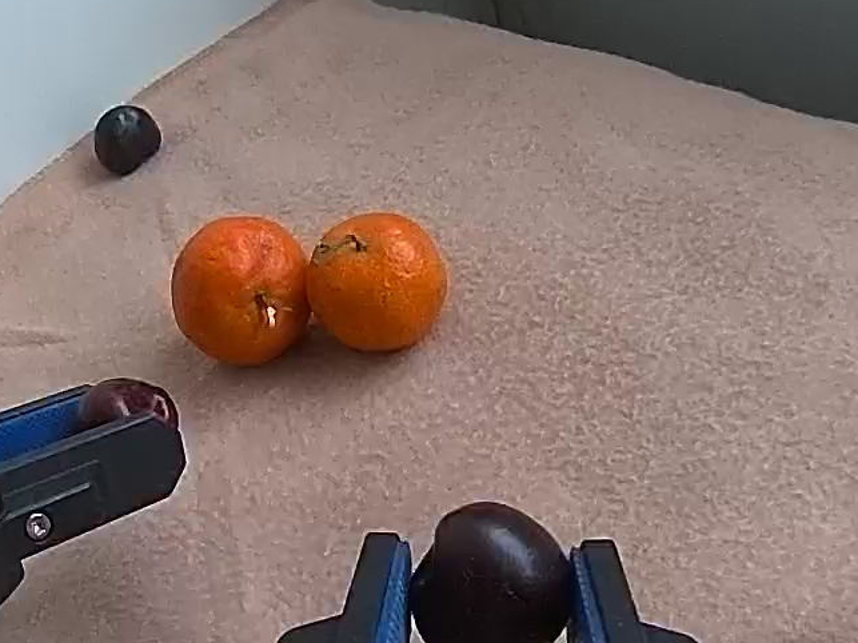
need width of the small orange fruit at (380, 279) 3.6 centimetres.
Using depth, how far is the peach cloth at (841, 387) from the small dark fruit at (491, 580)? 12.0 centimetres.
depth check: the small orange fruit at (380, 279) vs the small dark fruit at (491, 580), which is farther The small orange fruit.
